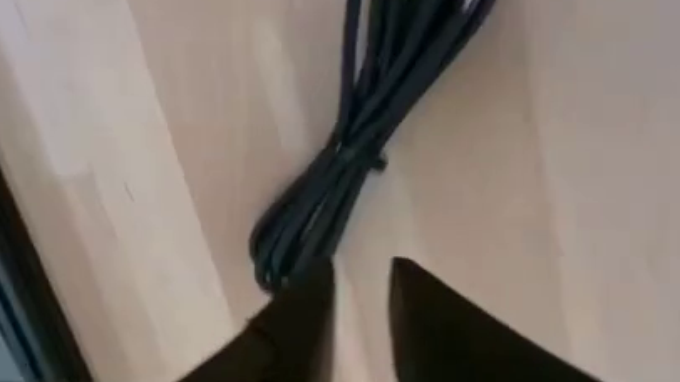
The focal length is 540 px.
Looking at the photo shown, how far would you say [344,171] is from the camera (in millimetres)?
211

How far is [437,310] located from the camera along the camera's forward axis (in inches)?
3.21

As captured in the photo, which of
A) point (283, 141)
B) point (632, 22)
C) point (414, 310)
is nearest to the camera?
point (414, 310)

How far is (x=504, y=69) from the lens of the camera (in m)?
0.19

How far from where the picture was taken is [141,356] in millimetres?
291

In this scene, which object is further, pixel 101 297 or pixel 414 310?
pixel 101 297

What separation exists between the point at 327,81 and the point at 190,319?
0.473 feet

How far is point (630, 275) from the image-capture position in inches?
8.17

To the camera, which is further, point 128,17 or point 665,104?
point 128,17

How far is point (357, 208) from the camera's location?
0.730ft

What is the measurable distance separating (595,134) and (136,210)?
199 millimetres

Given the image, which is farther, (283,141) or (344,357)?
(344,357)

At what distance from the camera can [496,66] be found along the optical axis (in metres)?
0.19

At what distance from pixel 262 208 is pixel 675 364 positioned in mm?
175

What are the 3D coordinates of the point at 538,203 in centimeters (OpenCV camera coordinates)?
(7.3, 0.5, 20.4)

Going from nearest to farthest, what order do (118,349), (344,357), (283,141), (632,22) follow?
(632,22), (283,141), (344,357), (118,349)

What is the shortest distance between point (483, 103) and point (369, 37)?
47 millimetres

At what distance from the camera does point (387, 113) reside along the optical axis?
0.20m

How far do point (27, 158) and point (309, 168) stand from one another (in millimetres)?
150

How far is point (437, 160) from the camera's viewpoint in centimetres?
20.7

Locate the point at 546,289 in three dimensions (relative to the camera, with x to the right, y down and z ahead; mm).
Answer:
(81, 38, 216)

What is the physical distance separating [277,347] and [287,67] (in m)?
0.16

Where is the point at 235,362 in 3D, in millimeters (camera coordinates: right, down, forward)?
(-12, 20, 64)
